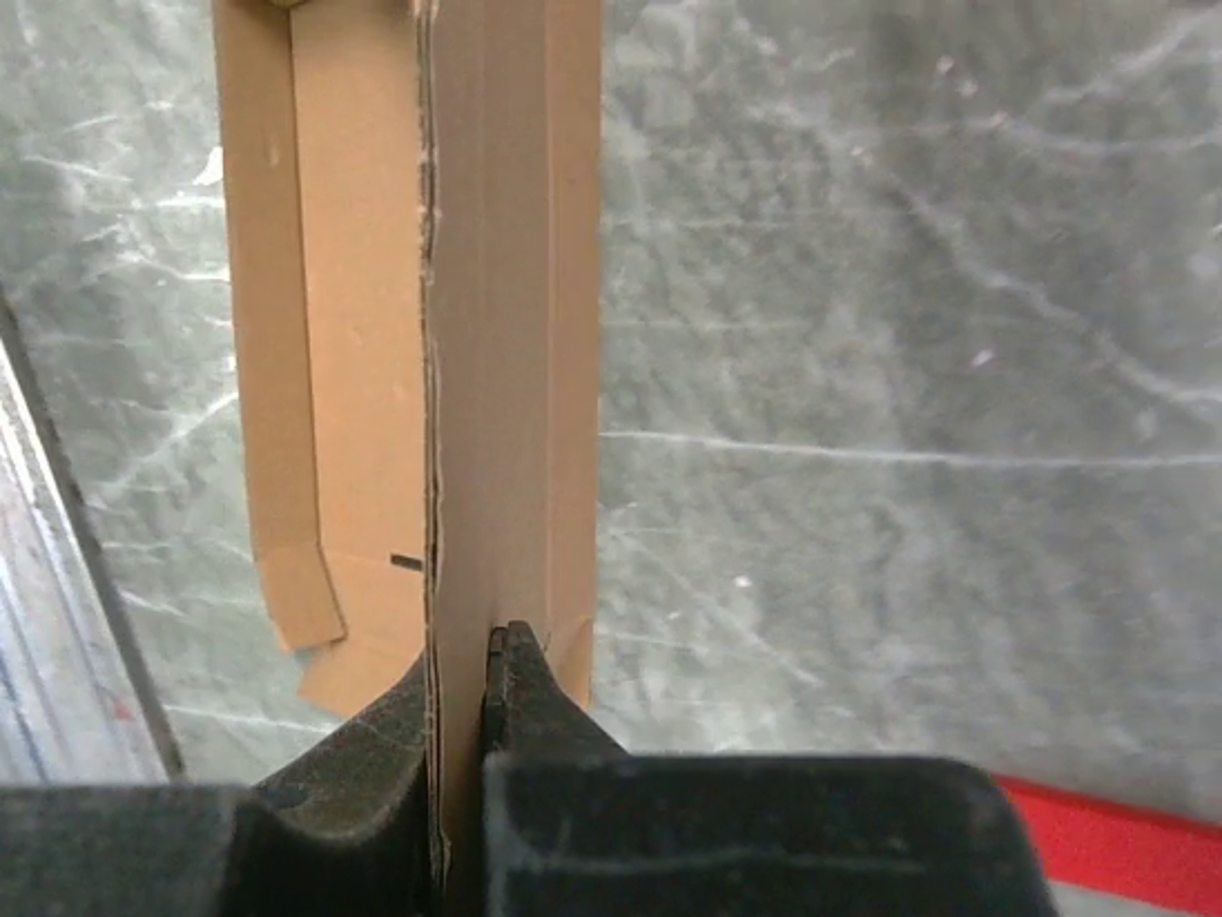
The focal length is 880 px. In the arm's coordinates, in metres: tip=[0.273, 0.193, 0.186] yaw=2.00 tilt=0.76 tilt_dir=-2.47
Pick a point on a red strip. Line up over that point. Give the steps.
Red strip: at (1149, 857)
Where the gripper would land: (628, 504)
Offset right in the picture ≈ 0.176 m
Offset up in the picture ≈ -0.110 m
Picture right, in the arm's axes = (cos(yaw), sin(yaw)) = (cos(2.00), sin(2.00)) = (-0.416, 0.909)
Picture up, in the arm's axes = (-sin(yaw), cos(yaw)) = (-0.909, -0.416)
Move = offset right × picture right + offset up × picture up = 0.176 × (-0.416, 0.909) + (-0.110) × (-0.909, -0.416) = (0.027, 0.206) m
New position = tip + move = (0.273, 0.193) + (0.027, 0.206) = (0.300, 0.399) m
Distance to move = √(0.027² + 0.206²) = 0.208 m
Lined up before the move (within 0.02 m)? 0.208 ≥ 0.02, so no
